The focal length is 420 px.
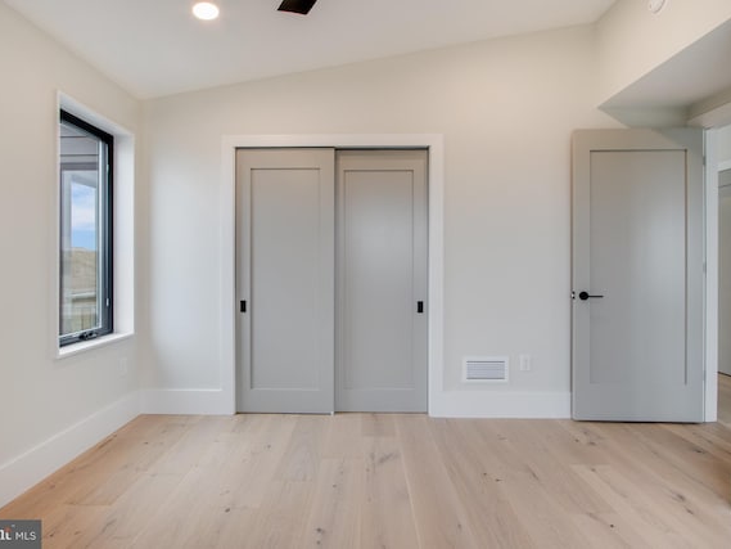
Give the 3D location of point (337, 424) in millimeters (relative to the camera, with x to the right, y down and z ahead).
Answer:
(-206, 1094, 3065)

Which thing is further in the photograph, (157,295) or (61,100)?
(157,295)

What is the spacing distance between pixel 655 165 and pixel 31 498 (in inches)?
172

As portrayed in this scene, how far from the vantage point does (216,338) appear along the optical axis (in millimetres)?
3241

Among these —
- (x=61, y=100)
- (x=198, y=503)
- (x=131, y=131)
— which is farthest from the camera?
(x=131, y=131)

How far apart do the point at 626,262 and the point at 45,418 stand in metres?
3.88

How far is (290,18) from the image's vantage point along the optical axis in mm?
2533

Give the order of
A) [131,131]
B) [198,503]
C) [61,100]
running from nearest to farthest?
[198,503] → [61,100] → [131,131]

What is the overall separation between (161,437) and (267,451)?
2.61 feet

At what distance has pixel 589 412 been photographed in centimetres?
314

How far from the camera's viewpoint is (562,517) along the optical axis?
1944mm

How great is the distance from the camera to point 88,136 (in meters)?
2.90

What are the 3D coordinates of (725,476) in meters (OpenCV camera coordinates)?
(1.99, 1.11, 2.34)

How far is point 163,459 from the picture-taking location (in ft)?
8.20

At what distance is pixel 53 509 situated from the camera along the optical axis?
6.48 feet

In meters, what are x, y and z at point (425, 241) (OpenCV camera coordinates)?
(0.47, -0.26, 3.29)

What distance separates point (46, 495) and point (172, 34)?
8.59 feet

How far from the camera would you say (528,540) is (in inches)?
69.9

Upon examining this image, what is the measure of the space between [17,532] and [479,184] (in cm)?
328

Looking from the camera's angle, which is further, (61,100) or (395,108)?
(395,108)

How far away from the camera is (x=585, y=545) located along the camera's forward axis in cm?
174

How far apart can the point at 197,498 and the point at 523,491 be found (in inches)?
64.7
